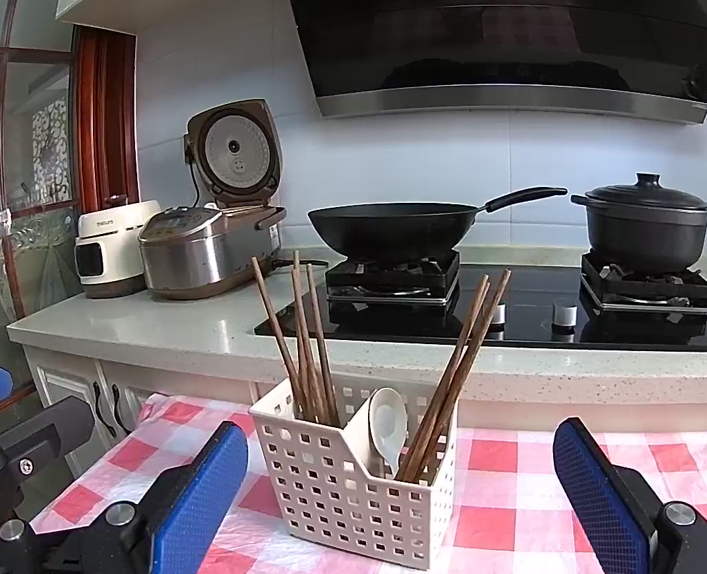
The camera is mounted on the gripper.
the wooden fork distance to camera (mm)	not in the image
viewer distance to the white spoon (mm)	348
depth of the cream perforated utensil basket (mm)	307
